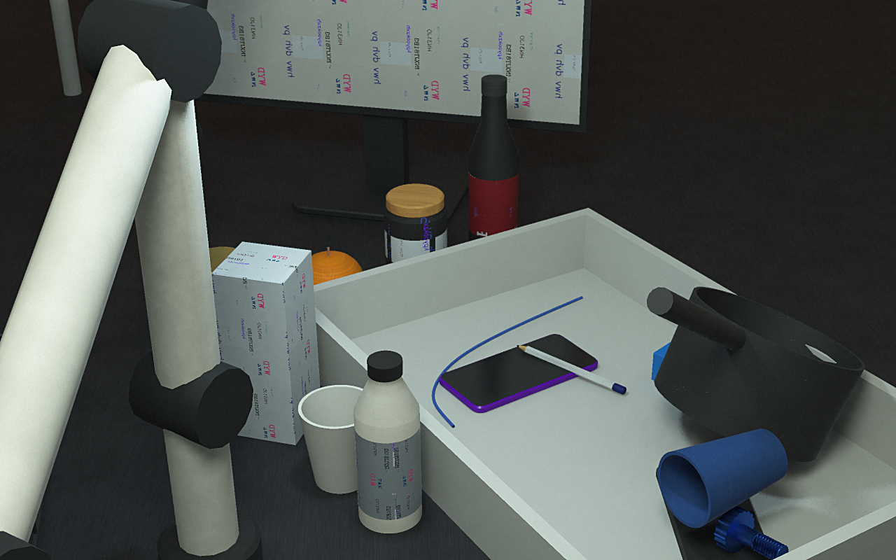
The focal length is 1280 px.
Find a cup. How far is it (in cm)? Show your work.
Location: (721, 474)
Edge pixels: (665, 501), (774, 435)
Apparent span = √((774 - 665)² + (501 - 435)²) = 127 px
Real span ≈ 10.7 cm
Depth = focal length × real span / apparent span = 1280 × 10.7 / 127 = 107.8 cm
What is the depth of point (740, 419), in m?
1.129
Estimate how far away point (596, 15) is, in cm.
250.7
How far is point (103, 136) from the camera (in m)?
0.804
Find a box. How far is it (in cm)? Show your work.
Location: (269, 333)
Edge pixels: (260, 244), (273, 441)
Apparent span = √((273 - 260)² + (441 - 244)²) = 197 px
Real span ≈ 19.2 cm
Depth = focal length × real span / apparent span = 1280 × 19.2 / 197 = 124.8 cm
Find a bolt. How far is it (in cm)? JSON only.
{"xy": [744, 535], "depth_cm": 106.2}
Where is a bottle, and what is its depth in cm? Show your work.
Location: (388, 448)
Edge pixels: (355, 442), (420, 441)
Apparent span = √((420 - 355)² + (442 - 441)²) = 65 px
Real span ≈ 5.5 cm
Depth = focal length × real span / apparent span = 1280 × 5.5 / 65 = 108.3 cm
